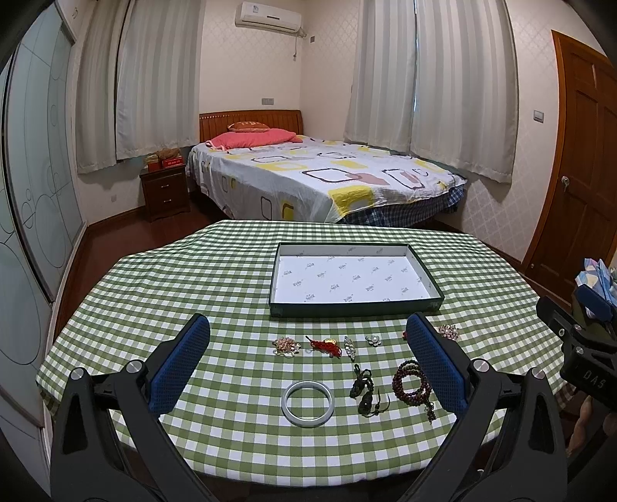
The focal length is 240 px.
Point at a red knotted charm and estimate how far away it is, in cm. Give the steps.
Location: (324, 345)
Opposite edges: (312, 348), (340, 348)
Size in pixels = 340 − 312 = 28 px
Real size ≈ 4.3 cm
Distance from the camera = focal length × real size / size in pixels = 240 × 4.3 / 28 = 36.9 cm
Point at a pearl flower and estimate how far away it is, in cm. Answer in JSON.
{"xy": [373, 340], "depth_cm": 35.8}
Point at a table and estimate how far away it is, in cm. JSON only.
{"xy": [162, 294], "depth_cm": 43.2}
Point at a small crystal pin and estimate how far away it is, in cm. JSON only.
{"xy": [349, 346], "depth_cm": 35.3}
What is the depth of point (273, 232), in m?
0.73
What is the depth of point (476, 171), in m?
1.43
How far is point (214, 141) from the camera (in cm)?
208.5
